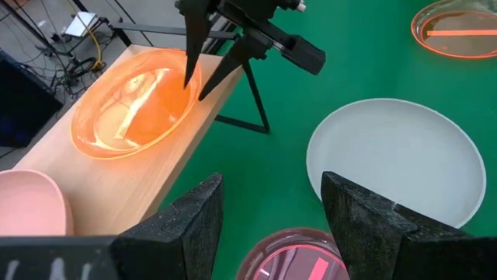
Input: Which direction, right or left, gets the glowing orange-red translucent plate at (x=137, y=103) over to the pink plate at (x=35, y=210)?
Output: Left
Input: Should the gripper move down or up in the image if it needs to back off from the pink plate at (x=35, y=210)?
Output: Up
Input: In the image, to move the glowing orange-red translucent plate at (x=137, y=103) to the pink plate at (x=35, y=210), is the direction down or up?
Output: Down
Input: Would advancing the gripper 3 inches along its pointing direction leave the fingertips short of the point level with the pink plate at (x=35, y=210)?
Output: Yep
